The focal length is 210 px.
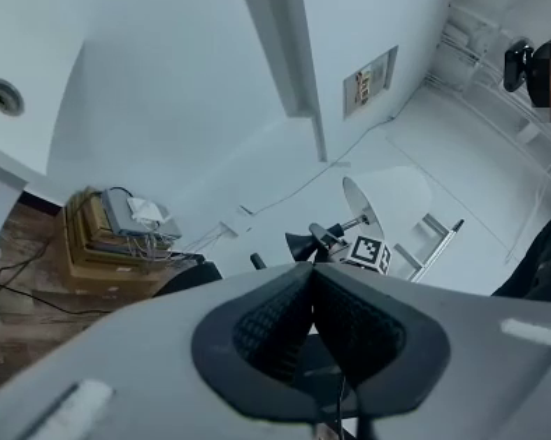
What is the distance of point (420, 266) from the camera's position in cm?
128.4

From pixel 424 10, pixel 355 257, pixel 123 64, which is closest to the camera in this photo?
pixel 355 257

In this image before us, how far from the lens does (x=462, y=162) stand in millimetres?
1459

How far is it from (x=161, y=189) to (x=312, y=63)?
1.017 metres

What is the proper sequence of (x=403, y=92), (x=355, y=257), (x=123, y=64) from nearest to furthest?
1. (x=355, y=257)
2. (x=123, y=64)
3. (x=403, y=92)

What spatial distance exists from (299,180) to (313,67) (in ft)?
3.381

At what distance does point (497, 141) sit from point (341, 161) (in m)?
1.695

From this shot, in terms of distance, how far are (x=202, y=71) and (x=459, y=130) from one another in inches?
90.21

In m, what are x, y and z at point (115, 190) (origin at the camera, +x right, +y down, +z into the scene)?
(-0.740, -0.093, 0.885)

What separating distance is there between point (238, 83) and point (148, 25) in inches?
17.68

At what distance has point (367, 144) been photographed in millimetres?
1711

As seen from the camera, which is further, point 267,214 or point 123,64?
point 267,214

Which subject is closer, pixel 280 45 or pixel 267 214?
pixel 280 45

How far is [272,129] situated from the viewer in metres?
1.189

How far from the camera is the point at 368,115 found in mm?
1449

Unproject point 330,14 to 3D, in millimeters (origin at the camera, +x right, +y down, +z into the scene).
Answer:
(199, -815, 569)

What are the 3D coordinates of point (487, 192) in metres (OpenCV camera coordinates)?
(1.887, -0.123, 1.355)

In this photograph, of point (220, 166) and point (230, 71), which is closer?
point (230, 71)

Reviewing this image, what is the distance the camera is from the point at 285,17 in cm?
60.1

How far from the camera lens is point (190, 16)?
48.2cm

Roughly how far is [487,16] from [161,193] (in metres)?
2.616

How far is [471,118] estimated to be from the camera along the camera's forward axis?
56.82 inches

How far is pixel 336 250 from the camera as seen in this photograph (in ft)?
1.482
